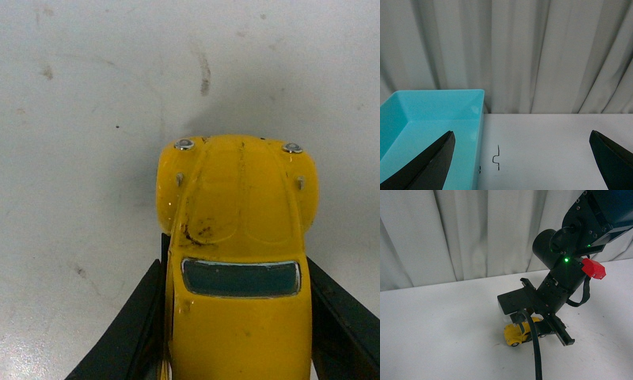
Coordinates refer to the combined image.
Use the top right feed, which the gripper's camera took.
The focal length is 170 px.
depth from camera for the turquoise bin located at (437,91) 446 mm
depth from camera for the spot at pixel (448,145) 89 mm
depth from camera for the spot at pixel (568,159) 394 mm
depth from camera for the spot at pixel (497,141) 434 mm
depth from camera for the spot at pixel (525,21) 375 mm
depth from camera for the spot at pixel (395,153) 395 mm
